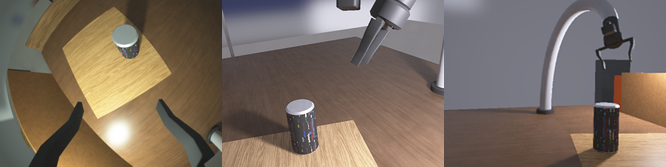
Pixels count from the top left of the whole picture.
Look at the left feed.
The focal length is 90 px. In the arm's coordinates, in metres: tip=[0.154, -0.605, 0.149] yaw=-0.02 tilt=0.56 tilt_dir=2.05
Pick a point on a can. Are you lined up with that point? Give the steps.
Can: at (126, 40)
Going straight down, the gripper lands at: (133, 90)
Gap right in the image ≈ -0.004 m
Gap up in the image ≈ 0.122 m
Image right, in the arm's axes = (cos(yaw), sin(yaw)) = (cos(-0.02), sin(-0.02)) = (1.000, -0.020)
Image up, in the arm's axes = (-sin(yaw), cos(yaw)) = (0.020, 1.000)
Move = gap right * image right + gap up * image up = -0.004 * (1.000, -0.020) + 0.122 * (0.020, 1.000) = (-0.002, 0.122) m
New position = tip + move = (0.154, -0.605) + (-0.002, 0.122) = (0.152, -0.483) m
Distance to move = sqrt((-0.002)^2 + 0.122^2) = 0.122 m
Lined up (within 0.02 m)? 0.122 >= 0.02, so no
